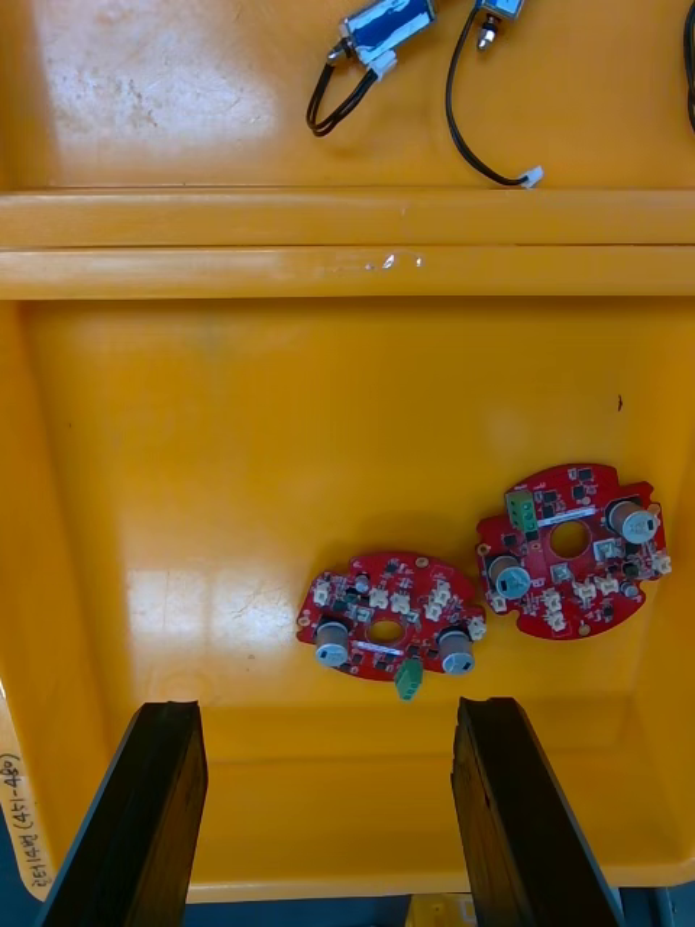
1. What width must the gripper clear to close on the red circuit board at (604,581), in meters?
approximately 0.091 m
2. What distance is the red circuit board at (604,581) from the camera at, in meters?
approximately 0.277 m
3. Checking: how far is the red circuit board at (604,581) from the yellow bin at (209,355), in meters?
approximately 0.216 m
